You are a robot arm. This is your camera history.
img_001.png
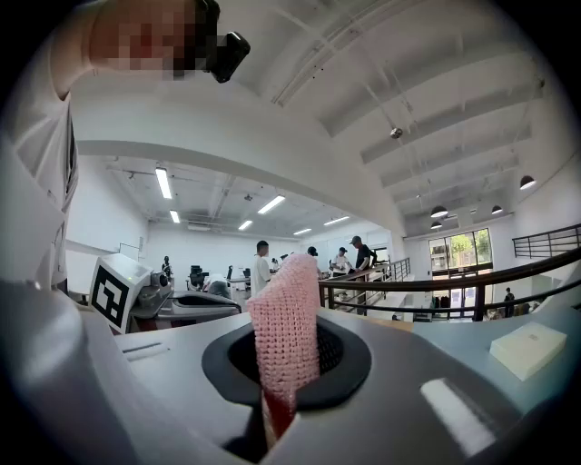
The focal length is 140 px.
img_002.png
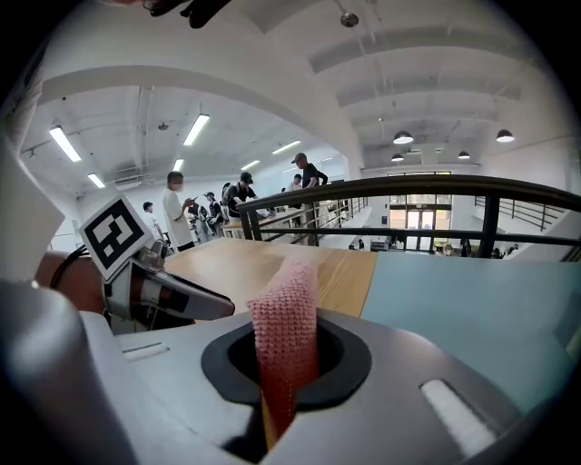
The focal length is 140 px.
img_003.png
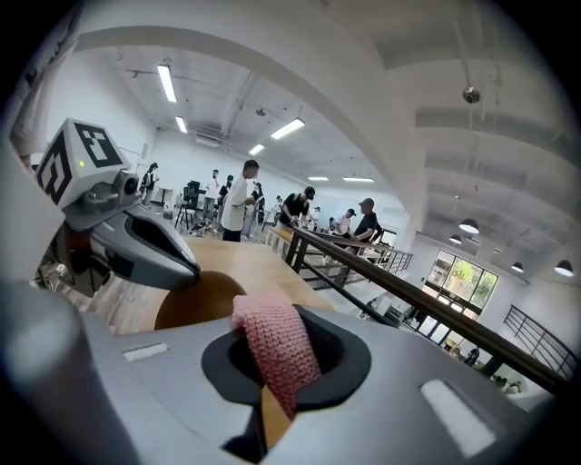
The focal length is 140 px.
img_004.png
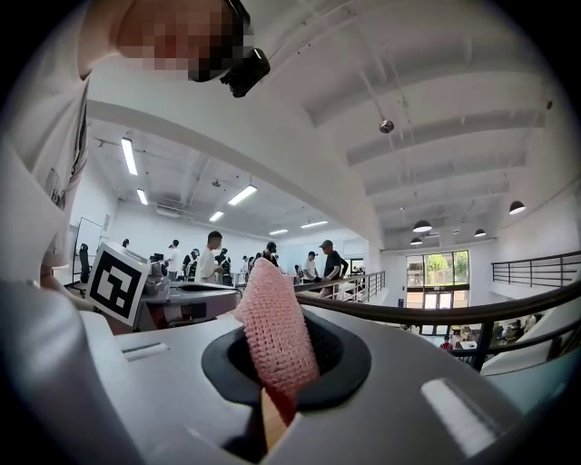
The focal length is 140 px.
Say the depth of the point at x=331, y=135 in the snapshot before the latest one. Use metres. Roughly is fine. 3.5 m
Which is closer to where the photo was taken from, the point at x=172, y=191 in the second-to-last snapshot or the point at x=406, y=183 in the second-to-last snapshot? The point at x=406, y=183 in the second-to-last snapshot
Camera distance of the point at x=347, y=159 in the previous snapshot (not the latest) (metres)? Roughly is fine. 4.5 m
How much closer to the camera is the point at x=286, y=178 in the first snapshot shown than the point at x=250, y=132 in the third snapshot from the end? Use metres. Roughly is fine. 2.5 m
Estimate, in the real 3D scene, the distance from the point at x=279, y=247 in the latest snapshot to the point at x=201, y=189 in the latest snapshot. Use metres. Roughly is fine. 4.6 m
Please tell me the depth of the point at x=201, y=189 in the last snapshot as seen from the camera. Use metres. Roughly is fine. 4.1 m
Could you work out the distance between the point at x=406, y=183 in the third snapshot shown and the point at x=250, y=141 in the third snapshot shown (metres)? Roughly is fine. 5.8 m
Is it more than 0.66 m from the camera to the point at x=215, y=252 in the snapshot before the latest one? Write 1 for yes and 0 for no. 1
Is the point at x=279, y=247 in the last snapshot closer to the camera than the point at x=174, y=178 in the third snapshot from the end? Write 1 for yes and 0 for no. 0
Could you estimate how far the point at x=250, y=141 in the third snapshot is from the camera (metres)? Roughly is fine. 5.1 m
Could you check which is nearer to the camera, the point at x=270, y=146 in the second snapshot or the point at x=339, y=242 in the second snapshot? The point at x=339, y=242 in the second snapshot
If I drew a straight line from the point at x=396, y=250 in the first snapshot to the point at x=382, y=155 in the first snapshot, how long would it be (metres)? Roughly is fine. 3.7 m
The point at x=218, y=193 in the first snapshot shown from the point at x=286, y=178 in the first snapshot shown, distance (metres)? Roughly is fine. 3.5 m
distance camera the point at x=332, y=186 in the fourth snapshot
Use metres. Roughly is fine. 2.3 m
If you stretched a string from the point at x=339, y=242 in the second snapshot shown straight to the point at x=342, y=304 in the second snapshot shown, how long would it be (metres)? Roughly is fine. 2.5 m
